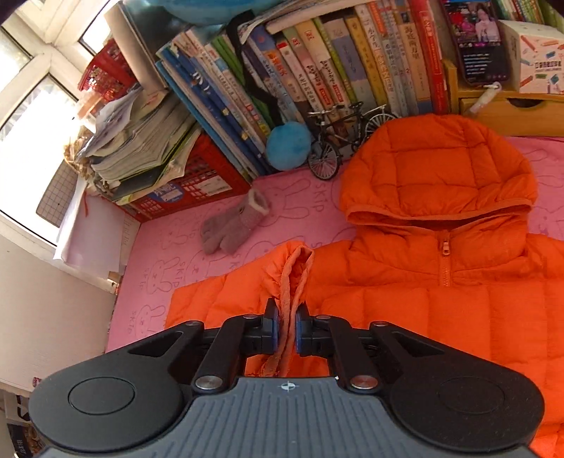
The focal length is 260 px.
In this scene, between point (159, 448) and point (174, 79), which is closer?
point (159, 448)

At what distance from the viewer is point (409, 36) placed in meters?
0.231

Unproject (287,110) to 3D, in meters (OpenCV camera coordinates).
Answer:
(-0.002, -0.202, 0.370)

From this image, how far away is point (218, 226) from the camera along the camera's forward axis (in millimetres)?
438

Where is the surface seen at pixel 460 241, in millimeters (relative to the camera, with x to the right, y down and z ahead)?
(184, 0, 239)

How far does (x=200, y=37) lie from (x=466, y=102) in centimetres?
36.1

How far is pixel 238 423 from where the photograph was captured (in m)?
0.043

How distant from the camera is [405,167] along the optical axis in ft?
1.033

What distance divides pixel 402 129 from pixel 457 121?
0.082 meters

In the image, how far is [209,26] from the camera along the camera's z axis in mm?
247

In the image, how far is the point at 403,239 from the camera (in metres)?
0.272

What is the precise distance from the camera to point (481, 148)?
10.23 inches

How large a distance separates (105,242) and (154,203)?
0.554 ft

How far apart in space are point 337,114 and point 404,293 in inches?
11.19

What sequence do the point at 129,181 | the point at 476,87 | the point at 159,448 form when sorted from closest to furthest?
1. the point at 159,448
2. the point at 476,87
3. the point at 129,181

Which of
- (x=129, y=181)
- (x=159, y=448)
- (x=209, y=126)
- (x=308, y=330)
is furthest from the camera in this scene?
(x=129, y=181)

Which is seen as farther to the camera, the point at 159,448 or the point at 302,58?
the point at 302,58

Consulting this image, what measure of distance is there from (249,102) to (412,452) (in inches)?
15.84

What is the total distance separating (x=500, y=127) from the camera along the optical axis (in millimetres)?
265

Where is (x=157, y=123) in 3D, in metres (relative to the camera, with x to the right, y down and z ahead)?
(-0.198, -0.180, 0.335)

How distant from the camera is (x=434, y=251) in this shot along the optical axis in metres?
0.253

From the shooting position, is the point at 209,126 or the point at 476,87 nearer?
the point at 476,87

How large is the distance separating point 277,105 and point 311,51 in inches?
3.63
